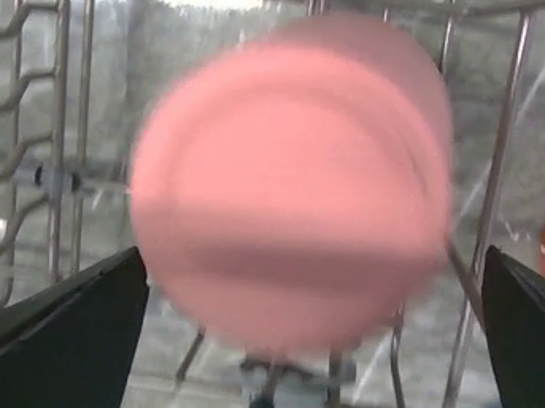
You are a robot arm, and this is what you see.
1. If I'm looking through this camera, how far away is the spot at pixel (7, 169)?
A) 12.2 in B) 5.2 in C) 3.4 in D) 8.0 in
A
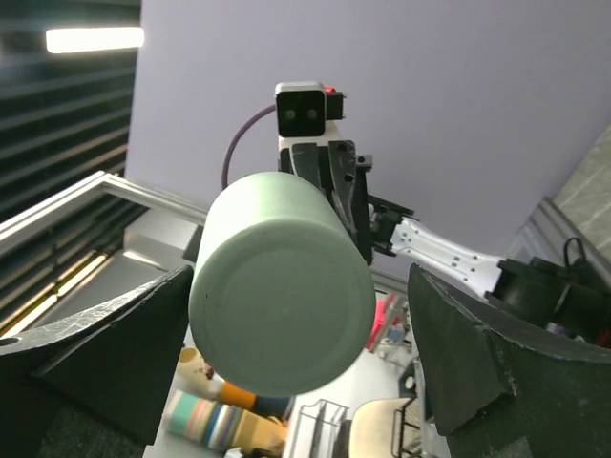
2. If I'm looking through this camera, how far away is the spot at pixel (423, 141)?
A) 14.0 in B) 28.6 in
B
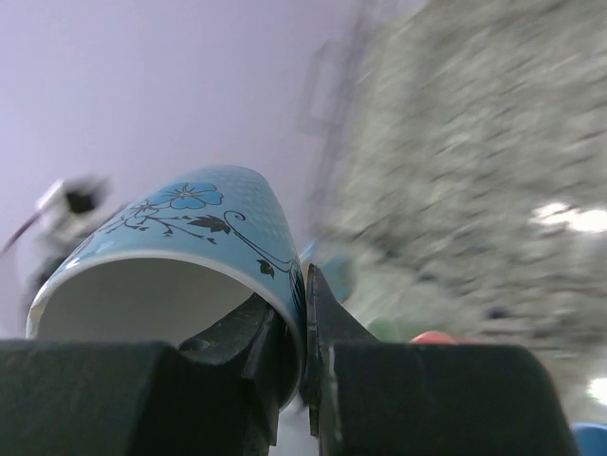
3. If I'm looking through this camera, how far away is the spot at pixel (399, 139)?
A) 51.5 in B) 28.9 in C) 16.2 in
B
